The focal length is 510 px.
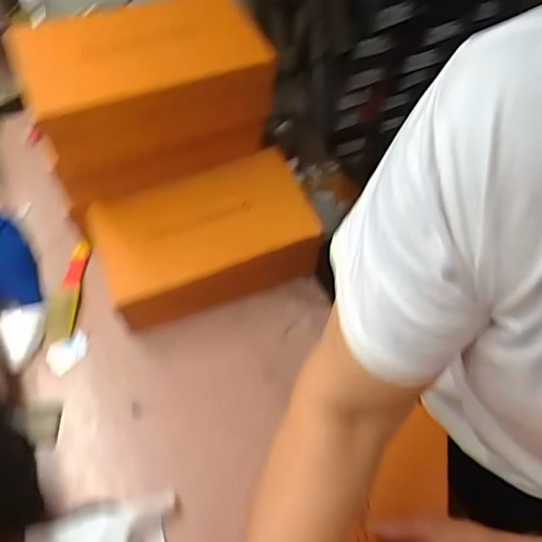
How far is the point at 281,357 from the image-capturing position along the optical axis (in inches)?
27.47

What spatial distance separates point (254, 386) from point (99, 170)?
343mm

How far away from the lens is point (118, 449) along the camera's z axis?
24.25 inches

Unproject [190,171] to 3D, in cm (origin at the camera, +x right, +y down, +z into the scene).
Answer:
(-11.0, -13.7, 71.0)

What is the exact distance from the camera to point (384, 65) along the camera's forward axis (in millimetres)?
1341

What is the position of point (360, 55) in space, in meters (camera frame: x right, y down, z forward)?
(0.220, -0.534, 1.273)

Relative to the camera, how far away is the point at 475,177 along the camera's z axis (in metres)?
0.215

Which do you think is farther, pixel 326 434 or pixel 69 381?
pixel 69 381

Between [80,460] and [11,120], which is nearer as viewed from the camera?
[80,460]

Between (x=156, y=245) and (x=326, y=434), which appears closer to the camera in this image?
(x=326, y=434)

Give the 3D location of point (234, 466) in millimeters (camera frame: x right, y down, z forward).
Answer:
(-46, 245, 646)

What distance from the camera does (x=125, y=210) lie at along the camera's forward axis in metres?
0.686

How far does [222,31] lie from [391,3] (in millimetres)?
686

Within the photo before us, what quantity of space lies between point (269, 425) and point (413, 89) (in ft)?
4.076

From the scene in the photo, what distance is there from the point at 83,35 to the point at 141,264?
0.288m

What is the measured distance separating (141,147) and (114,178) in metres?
0.058

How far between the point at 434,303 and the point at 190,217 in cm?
48.5

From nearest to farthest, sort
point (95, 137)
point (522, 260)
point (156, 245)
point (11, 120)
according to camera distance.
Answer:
1. point (522, 260)
2. point (95, 137)
3. point (156, 245)
4. point (11, 120)

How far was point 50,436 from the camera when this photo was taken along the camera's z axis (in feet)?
2.058

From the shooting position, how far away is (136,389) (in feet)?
2.160

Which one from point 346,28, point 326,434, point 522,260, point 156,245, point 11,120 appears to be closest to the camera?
point 522,260

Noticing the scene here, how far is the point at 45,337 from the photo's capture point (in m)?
0.703

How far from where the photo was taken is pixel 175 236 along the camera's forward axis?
68.1 centimetres
